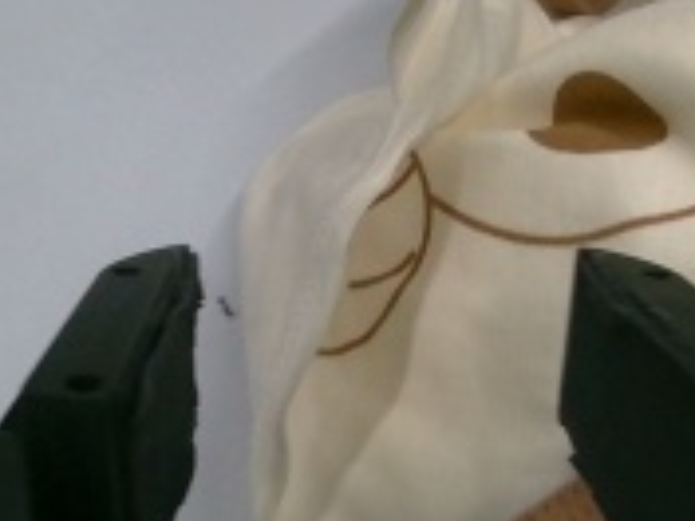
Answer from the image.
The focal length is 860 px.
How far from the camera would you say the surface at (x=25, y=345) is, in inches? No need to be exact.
It's 7 in away.
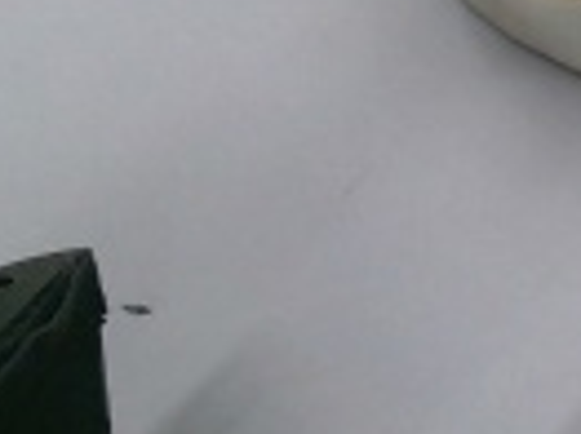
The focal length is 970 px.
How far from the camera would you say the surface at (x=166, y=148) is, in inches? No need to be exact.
It's 5 in away.
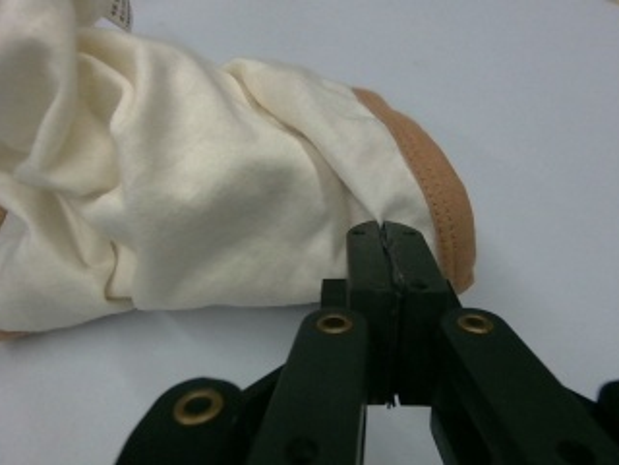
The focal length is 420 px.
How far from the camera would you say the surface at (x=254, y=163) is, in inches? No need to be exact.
It's 4 in away.
